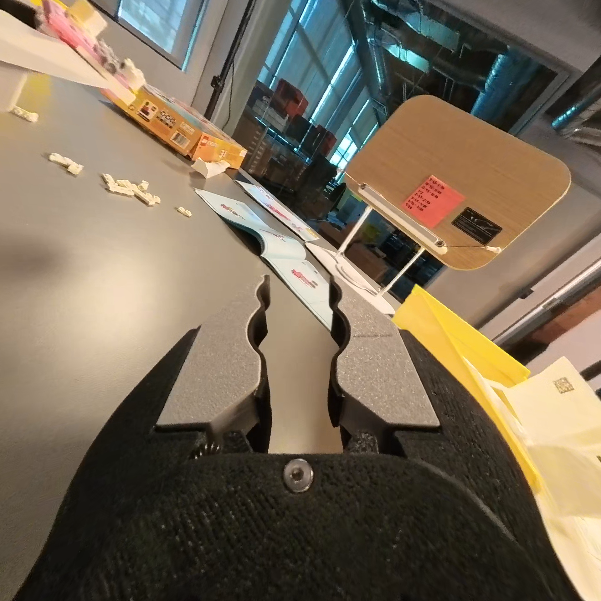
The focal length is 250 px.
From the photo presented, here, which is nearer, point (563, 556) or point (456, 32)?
point (563, 556)

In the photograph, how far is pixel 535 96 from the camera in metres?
2.976

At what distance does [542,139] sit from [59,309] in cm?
434.9

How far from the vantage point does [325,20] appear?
3.832 meters

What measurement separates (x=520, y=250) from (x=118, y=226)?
437.8 centimetres

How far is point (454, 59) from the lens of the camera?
10.708 ft

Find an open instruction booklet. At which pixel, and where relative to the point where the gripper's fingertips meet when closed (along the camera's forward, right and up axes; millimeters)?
[286,257], offset (270, -24, 58)

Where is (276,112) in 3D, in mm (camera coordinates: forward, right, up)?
(3531, -340, 2632)

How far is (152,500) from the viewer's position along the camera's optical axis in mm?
47

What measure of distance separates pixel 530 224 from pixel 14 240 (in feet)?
2.072

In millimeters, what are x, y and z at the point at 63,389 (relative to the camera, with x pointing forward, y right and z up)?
(124, -116, -44)

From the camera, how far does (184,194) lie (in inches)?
15.48

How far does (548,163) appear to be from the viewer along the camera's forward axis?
42.1 cm

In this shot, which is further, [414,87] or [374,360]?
[414,87]

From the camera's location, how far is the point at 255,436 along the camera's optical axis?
0.160 meters

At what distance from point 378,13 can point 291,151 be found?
1.978 metres

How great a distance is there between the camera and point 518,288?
11.153ft

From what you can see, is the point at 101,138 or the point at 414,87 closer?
the point at 101,138
